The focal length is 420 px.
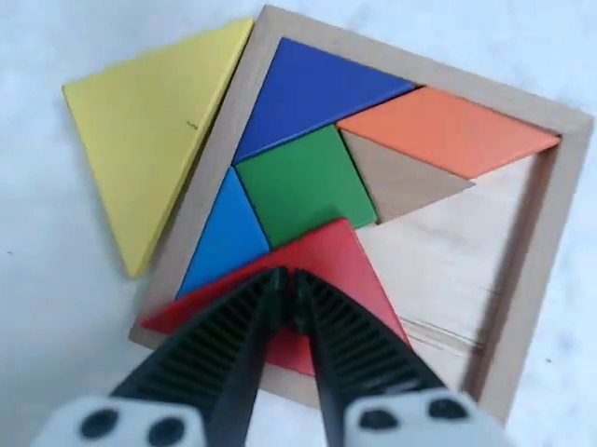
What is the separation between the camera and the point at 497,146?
144 millimetres

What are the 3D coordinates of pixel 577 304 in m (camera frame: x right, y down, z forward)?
(0.096, 0.029, 0.150)

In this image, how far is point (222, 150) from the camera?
0.143 meters

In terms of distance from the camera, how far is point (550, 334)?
0.485 ft

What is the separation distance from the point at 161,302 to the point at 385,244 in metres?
0.077

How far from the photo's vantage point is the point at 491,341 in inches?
5.66

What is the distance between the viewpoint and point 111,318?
0.136 meters

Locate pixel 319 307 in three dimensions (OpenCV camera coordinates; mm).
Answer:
(3, 23, 113)

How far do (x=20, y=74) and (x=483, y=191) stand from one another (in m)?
0.165

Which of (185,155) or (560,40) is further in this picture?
(560,40)

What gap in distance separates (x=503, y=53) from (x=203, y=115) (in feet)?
0.374

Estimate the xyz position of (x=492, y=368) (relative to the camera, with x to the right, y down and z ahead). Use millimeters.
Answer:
(61, 48, 139)

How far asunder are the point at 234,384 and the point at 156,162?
0.264 ft

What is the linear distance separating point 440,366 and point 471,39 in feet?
0.396

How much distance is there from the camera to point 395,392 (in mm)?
84

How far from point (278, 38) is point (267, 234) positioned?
0.069 metres

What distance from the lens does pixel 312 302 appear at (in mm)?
114

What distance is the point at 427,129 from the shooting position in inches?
5.67

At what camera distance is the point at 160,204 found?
0.450ft

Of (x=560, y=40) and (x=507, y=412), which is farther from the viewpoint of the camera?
(x=560, y=40)
